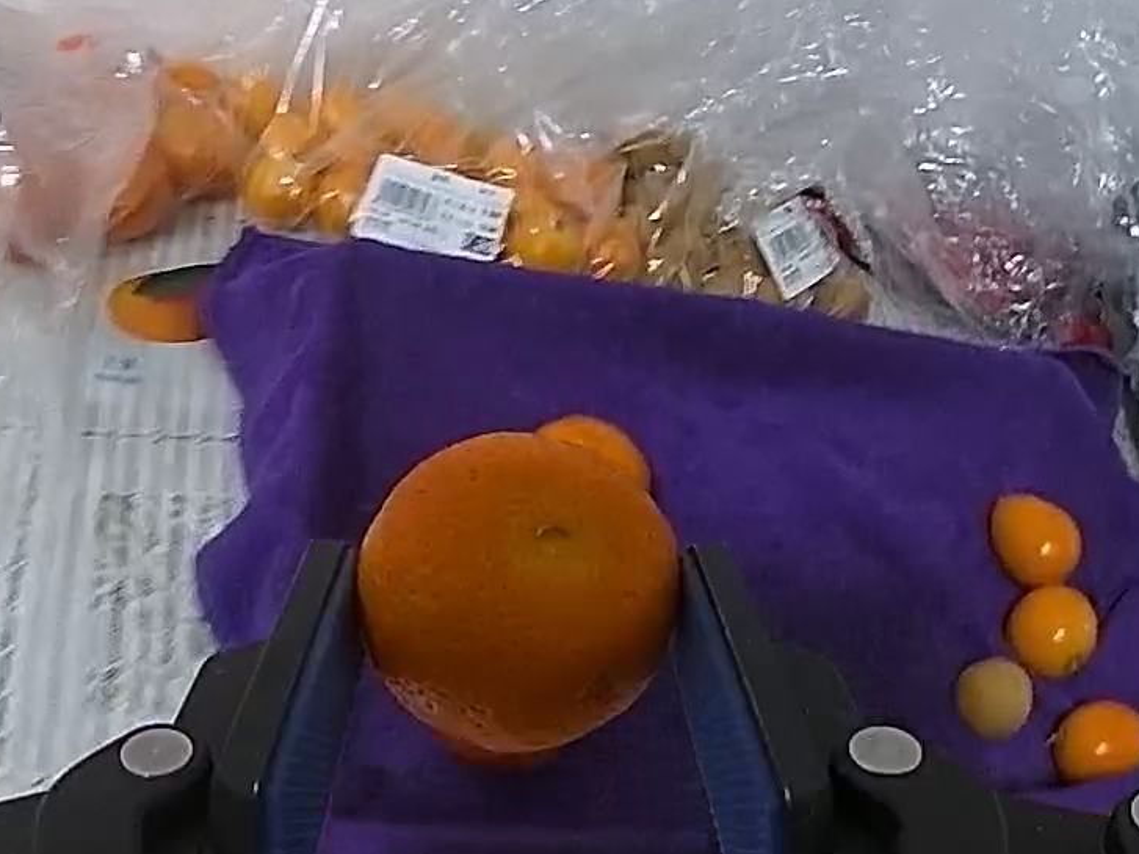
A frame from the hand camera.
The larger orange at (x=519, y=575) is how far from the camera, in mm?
It's about 105 millimeters away.

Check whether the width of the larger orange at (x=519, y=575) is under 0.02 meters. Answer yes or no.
No

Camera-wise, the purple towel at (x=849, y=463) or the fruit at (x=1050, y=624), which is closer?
The fruit is nearer.

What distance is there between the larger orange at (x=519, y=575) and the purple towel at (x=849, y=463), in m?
Best guess: 0.287 meters.

